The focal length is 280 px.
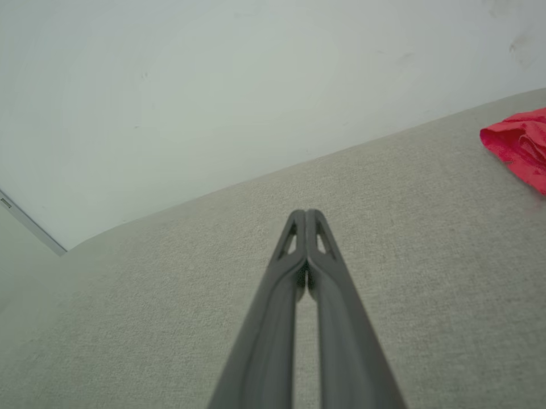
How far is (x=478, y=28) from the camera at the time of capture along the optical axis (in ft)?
1.556

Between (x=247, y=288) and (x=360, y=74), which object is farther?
(x=360, y=74)

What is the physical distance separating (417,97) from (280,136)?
0.320 meters

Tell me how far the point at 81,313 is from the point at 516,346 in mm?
472

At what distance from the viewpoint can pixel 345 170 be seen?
38.5 centimetres

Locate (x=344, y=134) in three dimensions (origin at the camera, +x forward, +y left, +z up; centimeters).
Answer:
(65.0, -17.0, 16.7)

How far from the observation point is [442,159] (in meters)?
0.304

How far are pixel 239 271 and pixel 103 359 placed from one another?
16.3 centimetres

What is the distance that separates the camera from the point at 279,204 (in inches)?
15.14

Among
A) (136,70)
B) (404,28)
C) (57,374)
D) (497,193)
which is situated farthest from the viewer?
(136,70)

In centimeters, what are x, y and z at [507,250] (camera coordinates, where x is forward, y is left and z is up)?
(18.6, -17.3, -3.5)

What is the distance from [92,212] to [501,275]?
3.592ft

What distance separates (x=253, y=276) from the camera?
0.289m

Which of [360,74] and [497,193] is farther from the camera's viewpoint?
[360,74]

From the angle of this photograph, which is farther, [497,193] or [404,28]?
[404,28]

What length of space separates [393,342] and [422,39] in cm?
57.2

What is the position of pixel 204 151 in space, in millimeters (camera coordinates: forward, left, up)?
(751, 177, 138)

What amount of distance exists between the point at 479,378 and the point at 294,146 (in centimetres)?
60.4

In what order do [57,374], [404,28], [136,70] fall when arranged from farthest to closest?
[136,70]
[404,28]
[57,374]

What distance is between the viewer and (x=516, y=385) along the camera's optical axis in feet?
0.433

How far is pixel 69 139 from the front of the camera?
2.674 ft

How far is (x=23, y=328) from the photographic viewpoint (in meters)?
0.448

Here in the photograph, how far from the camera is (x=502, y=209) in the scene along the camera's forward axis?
0.213 meters
